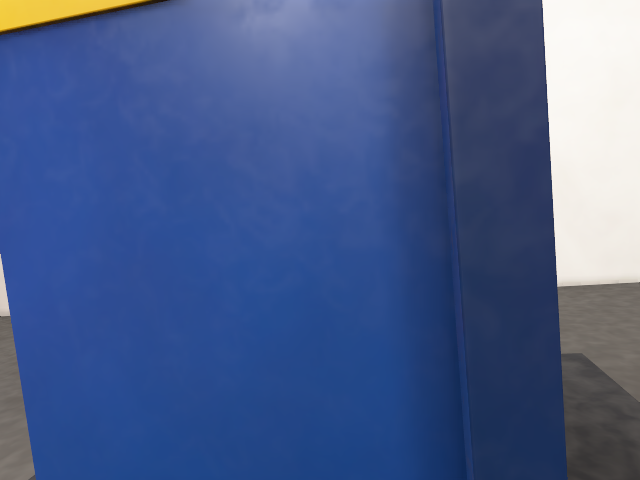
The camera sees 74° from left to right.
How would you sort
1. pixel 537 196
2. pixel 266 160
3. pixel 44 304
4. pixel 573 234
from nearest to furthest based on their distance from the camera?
1. pixel 537 196
2. pixel 266 160
3. pixel 44 304
4. pixel 573 234

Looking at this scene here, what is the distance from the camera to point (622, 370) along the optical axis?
36.74 inches

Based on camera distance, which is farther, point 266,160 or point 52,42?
point 52,42

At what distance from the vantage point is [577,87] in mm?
1656

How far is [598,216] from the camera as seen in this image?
1.686 m

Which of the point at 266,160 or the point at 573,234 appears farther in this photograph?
the point at 573,234

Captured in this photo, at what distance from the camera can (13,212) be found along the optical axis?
39.6cm

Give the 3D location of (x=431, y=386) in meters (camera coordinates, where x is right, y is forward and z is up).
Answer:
(0.089, 0.339, -0.117)

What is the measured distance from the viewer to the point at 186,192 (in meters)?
0.362

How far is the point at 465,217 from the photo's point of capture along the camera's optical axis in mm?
279

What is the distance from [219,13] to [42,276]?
285mm

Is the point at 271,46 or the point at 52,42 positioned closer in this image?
the point at 271,46

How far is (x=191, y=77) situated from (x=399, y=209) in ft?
0.662

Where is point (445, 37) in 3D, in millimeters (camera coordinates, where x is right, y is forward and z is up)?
(80, 271, 129)

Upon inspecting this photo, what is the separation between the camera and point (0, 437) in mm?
901

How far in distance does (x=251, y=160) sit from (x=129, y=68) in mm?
133

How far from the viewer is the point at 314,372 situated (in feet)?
1.169

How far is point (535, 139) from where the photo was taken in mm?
267

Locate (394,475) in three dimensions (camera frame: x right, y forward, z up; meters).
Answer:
(0.062, 0.352, -0.195)

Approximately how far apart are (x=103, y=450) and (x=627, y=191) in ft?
6.306

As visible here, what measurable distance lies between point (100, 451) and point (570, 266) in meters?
1.800

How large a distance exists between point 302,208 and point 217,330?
130mm

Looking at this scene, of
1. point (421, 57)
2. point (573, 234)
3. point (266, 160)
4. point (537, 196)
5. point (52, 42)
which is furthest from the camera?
point (573, 234)
